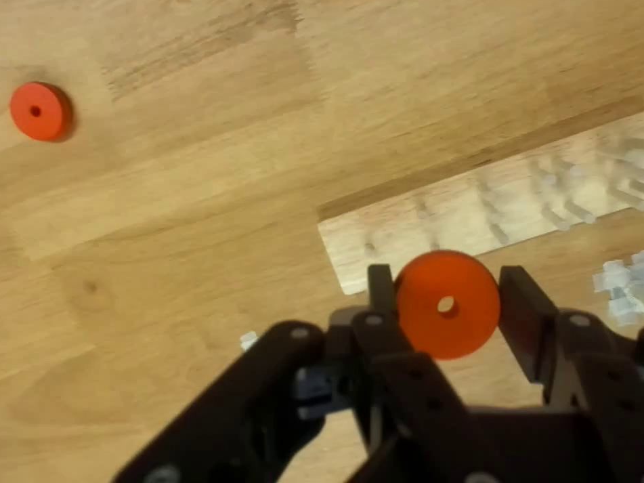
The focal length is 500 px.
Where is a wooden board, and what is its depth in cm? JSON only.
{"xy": [458, 221], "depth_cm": 31.9}
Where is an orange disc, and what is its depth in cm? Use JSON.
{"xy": [443, 330], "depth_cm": 16.3}
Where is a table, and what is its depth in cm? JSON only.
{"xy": [156, 219], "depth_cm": 34.4}
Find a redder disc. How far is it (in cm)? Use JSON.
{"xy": [40, 112], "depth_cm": 32.4}
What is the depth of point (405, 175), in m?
0.325
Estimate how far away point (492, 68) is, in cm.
30.5
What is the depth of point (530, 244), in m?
0.331
